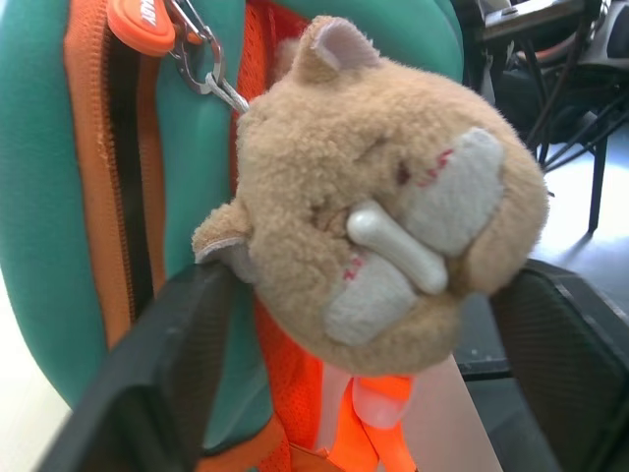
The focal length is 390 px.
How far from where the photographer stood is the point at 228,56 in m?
0.09

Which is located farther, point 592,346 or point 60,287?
point 60,287

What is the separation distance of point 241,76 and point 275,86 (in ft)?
0.05

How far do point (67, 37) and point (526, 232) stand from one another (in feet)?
0.33

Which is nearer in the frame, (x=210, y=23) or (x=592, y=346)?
(x=592, y=346)

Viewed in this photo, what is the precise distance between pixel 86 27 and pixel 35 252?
0.05 m

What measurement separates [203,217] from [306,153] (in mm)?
31

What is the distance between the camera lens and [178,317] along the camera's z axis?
0.07 m

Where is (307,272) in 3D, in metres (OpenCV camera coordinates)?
(-0.002, 0.007, 0.080)

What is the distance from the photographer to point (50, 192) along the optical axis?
8.3cm

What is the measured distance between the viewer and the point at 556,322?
0.226ft

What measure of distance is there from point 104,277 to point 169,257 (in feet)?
0.06

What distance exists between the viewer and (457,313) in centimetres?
7.9

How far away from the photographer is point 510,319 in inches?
3.20

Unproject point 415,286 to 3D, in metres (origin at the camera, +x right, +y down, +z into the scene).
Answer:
(0.021, 0.010, 0.081)

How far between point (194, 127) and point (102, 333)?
0.189 ft

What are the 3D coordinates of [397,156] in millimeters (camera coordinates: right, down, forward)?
(16, -16, 75)

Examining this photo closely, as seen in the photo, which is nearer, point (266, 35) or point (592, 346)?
point (592, 346)

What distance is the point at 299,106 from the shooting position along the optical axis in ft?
0.26

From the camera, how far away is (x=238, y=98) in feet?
0.30

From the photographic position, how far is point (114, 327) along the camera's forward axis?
0.322ft
